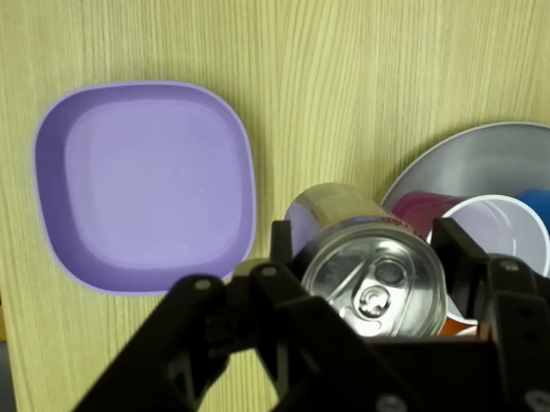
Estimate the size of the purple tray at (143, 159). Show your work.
True span ≈ 18.6 cm
Edge pixels: (38, 198), (253, 176)
Apparent span = √((253 − 38)² + (198 − 176)²) = 216 px
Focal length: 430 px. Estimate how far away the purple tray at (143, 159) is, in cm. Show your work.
Depth = focal length × true span ÷ apparent span = 430 × 18.6 ÷ 216 = 37.0 cm
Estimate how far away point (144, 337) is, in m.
0.097
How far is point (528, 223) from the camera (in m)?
0.281
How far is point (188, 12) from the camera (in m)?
0.368
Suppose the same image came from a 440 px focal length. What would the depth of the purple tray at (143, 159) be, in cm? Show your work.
Depth = focal length × true span ÷ apparent span = 440 × 18.6 ÷ 216 = 37.9 cm
